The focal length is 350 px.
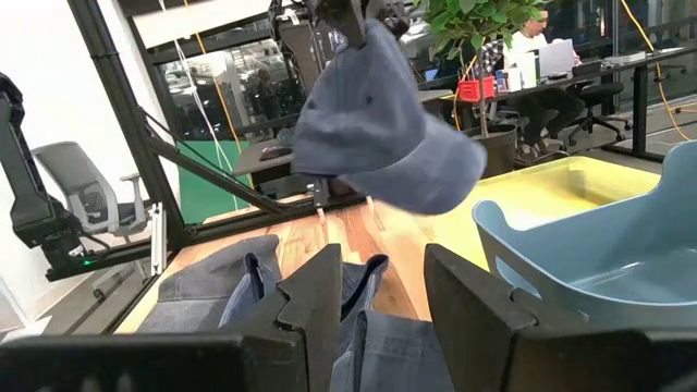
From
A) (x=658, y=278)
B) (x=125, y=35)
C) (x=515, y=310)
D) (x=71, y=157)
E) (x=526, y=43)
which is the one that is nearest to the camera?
(x=515, y=310)

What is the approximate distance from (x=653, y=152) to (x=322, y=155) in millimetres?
3543

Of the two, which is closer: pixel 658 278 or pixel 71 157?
pixel 658 278

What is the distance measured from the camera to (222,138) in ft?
11.525

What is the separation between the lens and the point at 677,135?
3176 millimetres

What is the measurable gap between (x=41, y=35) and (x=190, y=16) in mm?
1101

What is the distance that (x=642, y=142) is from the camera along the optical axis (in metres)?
2.955

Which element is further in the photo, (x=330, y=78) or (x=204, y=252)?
(x=204, y=252)

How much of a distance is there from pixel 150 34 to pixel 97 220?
182.2 cm

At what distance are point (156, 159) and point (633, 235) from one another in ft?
2.554

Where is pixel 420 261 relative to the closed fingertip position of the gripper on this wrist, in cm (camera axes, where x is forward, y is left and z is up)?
(37.8, -7.9, -7.2)

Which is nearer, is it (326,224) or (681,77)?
(326,224)

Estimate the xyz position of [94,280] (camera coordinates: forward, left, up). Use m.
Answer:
(0.709, 0.532, -0.171)

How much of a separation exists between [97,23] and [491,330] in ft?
2.615

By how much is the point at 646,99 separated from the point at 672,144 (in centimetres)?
56.4

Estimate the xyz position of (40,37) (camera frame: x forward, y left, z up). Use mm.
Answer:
(2444, 2203, 1108)

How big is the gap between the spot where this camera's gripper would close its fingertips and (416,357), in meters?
0.214

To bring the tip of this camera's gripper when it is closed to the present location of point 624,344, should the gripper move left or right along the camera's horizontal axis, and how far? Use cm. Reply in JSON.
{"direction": "right", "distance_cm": 1.9}

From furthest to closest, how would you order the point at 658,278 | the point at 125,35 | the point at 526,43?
1. the point at 125,35
2. the point at 526,43
3. the point at 658,278

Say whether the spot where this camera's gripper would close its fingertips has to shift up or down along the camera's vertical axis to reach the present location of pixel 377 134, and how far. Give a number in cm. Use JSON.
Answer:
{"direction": "up", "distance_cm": 8.4}

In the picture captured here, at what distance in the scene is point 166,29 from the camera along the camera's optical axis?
10.335ft

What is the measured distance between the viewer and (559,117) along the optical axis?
3.052 meters

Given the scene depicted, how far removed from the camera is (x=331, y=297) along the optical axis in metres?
0.083

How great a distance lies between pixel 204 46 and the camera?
3256 mm

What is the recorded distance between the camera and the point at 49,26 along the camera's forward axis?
8.222 ft

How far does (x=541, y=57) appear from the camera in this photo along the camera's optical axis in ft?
8.120

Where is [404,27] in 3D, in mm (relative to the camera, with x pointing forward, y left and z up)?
(472, -65, 226)
